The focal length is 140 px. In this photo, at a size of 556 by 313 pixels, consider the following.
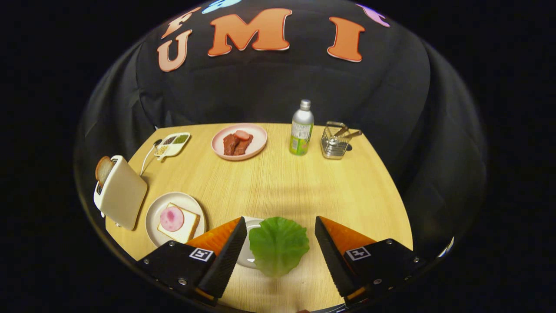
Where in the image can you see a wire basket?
[335, 140]

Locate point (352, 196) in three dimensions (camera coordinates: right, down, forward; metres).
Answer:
(0.188, 0.103, 0.335)

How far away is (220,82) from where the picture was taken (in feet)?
1.67

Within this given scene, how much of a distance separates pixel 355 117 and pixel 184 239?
805mm

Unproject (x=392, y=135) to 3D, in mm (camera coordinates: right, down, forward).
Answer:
(601, -167, 590)

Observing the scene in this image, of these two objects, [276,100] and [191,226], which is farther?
[276,100]

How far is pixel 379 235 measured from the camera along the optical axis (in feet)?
0.79

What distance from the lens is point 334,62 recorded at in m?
0.39

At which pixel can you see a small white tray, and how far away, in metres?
(248, 256), 0.225 metres

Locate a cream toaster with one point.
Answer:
(121, 193)

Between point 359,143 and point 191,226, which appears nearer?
point 191,226

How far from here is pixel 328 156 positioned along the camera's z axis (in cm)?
43.1

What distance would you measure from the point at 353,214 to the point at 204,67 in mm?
847

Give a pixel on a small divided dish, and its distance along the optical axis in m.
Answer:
(173, 144), 0.474 m

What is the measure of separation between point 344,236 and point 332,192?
0.27 meters

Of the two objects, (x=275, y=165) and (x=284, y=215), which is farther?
(x=275, y=165)

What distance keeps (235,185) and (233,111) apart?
463 millimetres

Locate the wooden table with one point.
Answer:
[278,183]

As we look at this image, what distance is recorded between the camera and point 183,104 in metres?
0.63

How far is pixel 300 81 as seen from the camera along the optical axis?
482 millimetres

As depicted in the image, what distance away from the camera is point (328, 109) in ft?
1.86

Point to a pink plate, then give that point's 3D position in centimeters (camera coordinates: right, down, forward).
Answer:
(259, 139), at (-7.9, -9.6, 50.9)

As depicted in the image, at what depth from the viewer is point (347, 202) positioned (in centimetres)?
32.2
